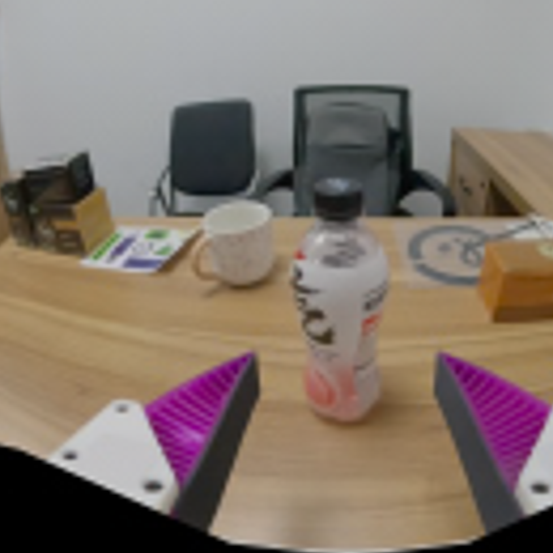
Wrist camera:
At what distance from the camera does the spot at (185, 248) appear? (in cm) 59.6 cm
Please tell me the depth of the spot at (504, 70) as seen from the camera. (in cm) 125.9 cm
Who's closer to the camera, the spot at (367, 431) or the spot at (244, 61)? the spot at (367, 431)
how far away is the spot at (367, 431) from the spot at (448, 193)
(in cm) 92.5 cm
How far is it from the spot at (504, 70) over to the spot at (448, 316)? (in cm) 152.8 cm
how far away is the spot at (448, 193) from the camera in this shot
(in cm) 101.8 cm
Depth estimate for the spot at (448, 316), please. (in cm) 40.3 cm
